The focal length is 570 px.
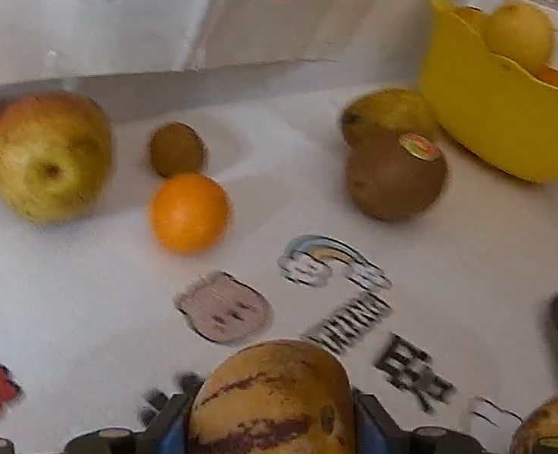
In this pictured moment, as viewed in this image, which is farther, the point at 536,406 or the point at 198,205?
the point at 536,406

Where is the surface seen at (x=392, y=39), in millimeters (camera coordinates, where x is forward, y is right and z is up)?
(481, 102, 169)

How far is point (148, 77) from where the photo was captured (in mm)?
289

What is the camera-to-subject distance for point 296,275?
25.3cm

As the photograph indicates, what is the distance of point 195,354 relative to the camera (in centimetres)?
19.6

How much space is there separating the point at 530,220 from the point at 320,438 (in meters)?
0.35

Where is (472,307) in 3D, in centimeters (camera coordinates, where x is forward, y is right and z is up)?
(28.8, 10.3, -4.2)

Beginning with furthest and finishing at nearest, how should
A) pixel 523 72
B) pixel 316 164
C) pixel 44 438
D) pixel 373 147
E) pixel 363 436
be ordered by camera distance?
pixel 523 72 → pixel 316 164 → pixel 373 147 → pixel 44 438 → pixel 363 436

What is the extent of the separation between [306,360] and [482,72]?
34.1 cm

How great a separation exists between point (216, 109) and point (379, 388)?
204 mm

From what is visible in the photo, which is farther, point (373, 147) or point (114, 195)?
point (373, 147)

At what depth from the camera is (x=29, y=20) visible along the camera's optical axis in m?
0.20

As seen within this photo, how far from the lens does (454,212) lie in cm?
36.6

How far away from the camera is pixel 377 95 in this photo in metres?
0.35

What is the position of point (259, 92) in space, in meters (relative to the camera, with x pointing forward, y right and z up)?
(0.378, -0.013, 0.091)

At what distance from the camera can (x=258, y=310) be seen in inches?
8.91

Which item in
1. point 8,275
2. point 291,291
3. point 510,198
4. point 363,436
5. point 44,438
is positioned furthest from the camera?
point 510,198

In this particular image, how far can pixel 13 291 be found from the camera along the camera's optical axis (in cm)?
18.3

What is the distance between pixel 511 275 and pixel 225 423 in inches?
10.40

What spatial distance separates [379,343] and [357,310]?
0.062 feet

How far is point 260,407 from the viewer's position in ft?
0.41

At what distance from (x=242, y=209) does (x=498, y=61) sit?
0.788ft

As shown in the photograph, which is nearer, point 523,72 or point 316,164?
point 316,164
